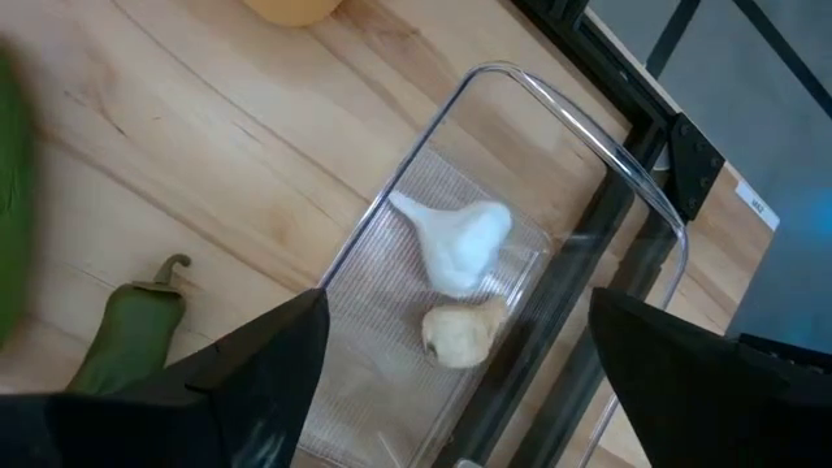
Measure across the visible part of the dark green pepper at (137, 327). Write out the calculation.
Physical size ≈ 3.4 cm
Edges: (104, 312), (170, 343)
Size in the image = √((170 − 104)² + (343 − 312)²) = 73 px
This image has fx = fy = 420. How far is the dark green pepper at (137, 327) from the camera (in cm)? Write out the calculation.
Distance = focal length × physical size / size in the image = 420 × 3.4 / 73 = 19.6 cm
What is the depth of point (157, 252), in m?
0.23
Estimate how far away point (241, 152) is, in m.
0.24
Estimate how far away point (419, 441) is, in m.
0.28
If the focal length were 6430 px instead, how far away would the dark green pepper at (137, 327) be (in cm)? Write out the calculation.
Distance = focal length × physical size / size in the image = 6430 × 3.4 / 73 = 299.5 cm
